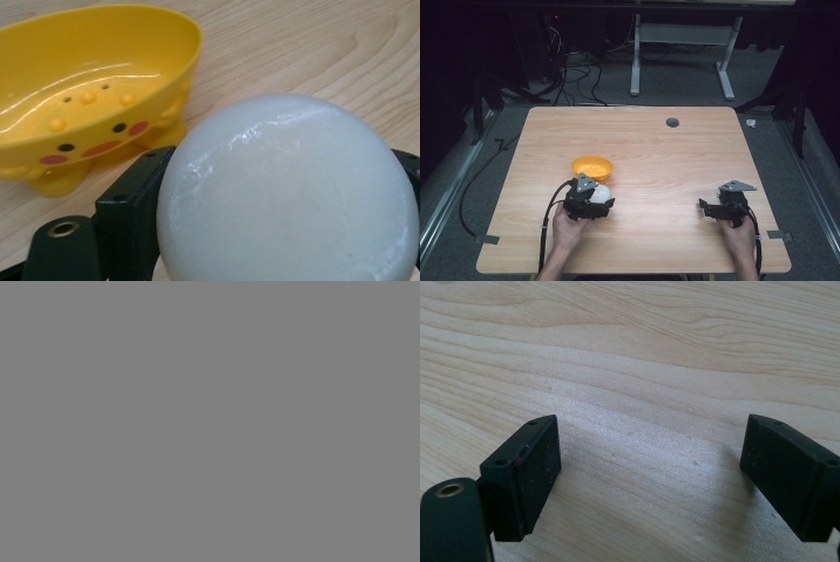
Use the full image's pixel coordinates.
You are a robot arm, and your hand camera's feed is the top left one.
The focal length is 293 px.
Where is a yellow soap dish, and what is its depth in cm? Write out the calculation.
Position in the image: (77, 88)
Edge pixels: (81, 8), (81, 181)
Size in the image = 181 − 8 = 173 px
True size ≈ 8.9 cm
Depth = focal length × true size ÷ size in the image = 293 × 8.9 ÷ 173 = 15.1 cm
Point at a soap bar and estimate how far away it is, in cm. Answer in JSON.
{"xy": [289, 205], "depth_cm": 6.8}
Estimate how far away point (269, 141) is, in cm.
7.5
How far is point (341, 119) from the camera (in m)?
0.08
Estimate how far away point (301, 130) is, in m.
0.08
